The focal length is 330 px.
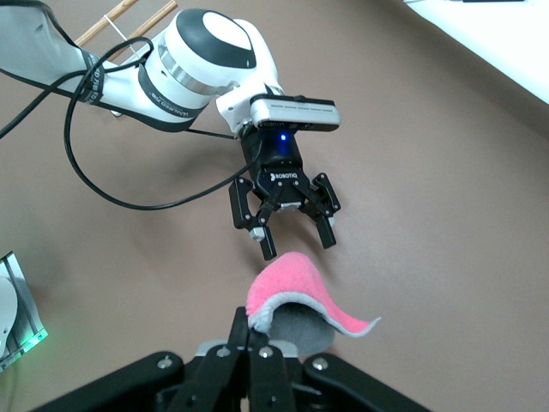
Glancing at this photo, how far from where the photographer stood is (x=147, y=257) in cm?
58.7

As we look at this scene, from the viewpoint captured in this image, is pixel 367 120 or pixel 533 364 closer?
pixel 533 364

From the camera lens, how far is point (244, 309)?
0.16 m

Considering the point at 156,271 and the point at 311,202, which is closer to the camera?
the point at 311,202

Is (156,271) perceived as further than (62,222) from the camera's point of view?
No

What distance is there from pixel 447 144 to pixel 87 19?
2.701ft

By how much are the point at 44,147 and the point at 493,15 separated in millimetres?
907

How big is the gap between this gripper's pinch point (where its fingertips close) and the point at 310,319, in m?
0.04

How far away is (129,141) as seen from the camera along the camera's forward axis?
669 mm

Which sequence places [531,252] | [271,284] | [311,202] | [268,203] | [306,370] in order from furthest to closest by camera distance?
[531,252], [311,202], [268,203], [271,284], [306,370]

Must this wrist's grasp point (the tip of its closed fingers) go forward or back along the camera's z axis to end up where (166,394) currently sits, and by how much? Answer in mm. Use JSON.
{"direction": "back", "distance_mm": 60}

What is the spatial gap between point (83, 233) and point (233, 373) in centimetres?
62.4

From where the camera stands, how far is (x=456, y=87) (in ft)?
1.91

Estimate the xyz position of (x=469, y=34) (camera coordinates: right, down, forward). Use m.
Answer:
(0.347, -0.311, 0.592)

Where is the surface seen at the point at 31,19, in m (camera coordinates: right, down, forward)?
(-0.233, -0.179, 0.313)

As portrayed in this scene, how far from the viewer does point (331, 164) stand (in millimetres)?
579

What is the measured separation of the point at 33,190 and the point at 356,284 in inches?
26.02

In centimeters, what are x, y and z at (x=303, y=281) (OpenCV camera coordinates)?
(1.3, 3.7, 16.6)

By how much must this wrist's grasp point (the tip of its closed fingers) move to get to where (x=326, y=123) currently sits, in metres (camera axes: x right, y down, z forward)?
(0.071, -0.162, 0.241)

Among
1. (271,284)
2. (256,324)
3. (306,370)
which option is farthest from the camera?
(271,284)

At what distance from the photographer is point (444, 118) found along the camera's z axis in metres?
0.57

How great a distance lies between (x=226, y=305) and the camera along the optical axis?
0.54 m

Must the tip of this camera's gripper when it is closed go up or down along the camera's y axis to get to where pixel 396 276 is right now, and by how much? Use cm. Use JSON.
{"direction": "down", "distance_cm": 4.7}

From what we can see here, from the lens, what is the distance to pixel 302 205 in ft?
1.46

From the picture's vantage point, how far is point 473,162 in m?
0.54

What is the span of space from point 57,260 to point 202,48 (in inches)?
19.70

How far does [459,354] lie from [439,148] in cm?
31.8
